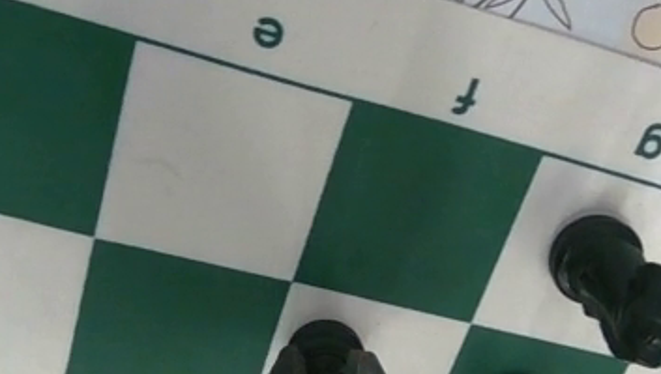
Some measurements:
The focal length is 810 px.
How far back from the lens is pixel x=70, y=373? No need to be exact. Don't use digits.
Fifteen centimetres.
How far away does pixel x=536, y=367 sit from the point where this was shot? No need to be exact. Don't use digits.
Sixteen centimetres.
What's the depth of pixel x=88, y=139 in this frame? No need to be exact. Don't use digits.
Fourteen centimetres.
